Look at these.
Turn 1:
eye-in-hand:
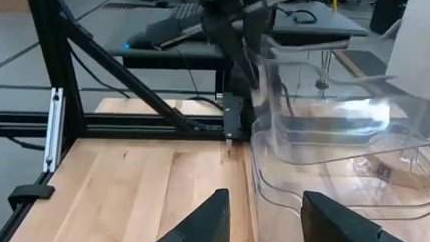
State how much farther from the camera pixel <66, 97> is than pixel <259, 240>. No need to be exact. about 19 centimeters
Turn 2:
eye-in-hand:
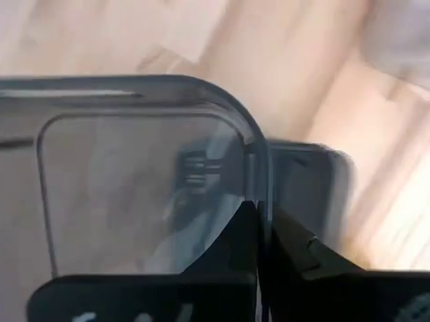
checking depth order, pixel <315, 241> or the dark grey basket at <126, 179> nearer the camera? pixel <315, 241>
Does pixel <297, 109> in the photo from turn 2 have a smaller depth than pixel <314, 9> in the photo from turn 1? yes
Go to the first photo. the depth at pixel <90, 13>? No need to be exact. about 403 centimeters
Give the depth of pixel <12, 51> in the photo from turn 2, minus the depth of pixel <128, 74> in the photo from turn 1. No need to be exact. -35 centimeters
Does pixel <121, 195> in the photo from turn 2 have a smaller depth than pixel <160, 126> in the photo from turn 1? yes
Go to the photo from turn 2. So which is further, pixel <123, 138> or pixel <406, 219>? pixel <406, 219>
